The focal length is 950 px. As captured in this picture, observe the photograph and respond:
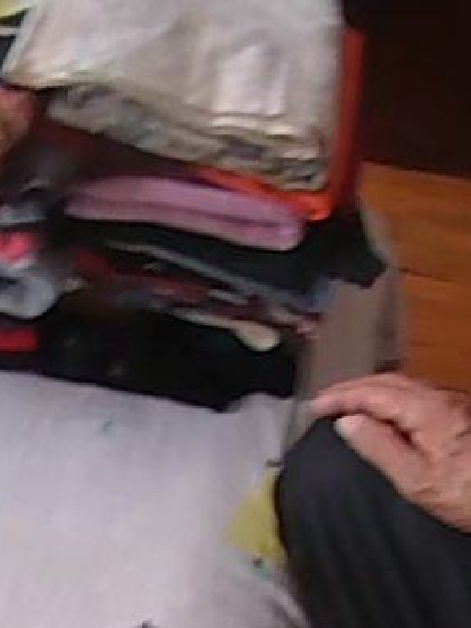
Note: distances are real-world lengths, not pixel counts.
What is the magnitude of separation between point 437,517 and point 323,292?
0.212 metres

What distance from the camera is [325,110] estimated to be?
639 mm

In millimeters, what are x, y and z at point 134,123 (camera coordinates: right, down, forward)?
(-67, -124, 624)

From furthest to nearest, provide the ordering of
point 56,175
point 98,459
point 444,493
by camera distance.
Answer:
1. point 98,459
2. point 56,175
3. point 444,493

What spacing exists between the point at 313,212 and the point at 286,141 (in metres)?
0.065

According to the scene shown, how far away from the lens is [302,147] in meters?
0.614

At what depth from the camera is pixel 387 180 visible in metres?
1.753

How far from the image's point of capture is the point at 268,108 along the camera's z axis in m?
0.613

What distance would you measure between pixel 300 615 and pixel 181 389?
0.208m

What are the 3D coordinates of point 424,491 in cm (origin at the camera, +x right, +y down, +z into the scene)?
(11.0, 10.4, 56.2)

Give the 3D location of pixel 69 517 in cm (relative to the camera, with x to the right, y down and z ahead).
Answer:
(-11.4, 13.9, 63.9)

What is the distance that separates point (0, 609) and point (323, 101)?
0.388m

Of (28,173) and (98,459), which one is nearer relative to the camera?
(28,173)

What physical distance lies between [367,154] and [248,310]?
104.4cm

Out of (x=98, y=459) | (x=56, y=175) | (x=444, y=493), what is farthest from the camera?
(x=98, y=459)

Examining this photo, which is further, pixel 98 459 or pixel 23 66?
pixel 98 459

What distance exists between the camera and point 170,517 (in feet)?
2.136

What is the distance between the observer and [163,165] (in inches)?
25.47

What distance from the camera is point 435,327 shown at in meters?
1.503

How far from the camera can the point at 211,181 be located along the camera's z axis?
25.93 inches

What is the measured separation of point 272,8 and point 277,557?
0.394 meters

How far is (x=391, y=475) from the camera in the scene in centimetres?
57.6

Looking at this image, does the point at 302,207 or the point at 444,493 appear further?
the point at 302,207
